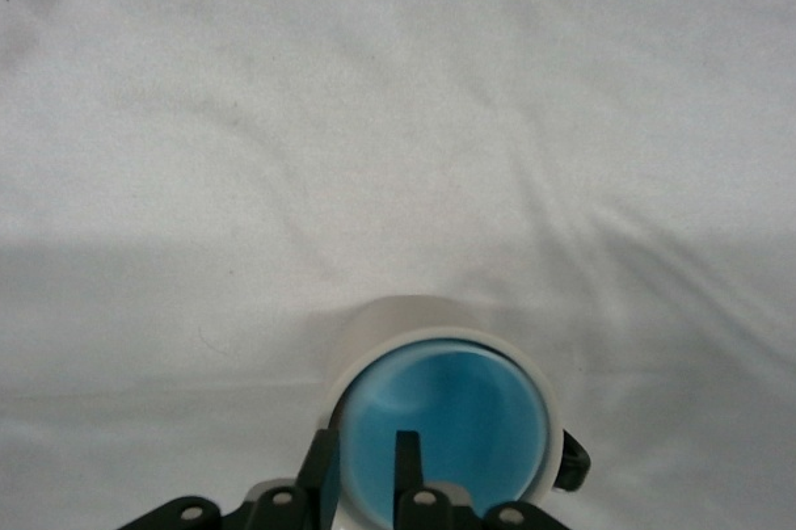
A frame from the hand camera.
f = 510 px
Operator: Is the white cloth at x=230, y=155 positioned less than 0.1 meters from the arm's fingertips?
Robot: No.
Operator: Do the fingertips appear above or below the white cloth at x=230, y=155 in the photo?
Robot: Below.
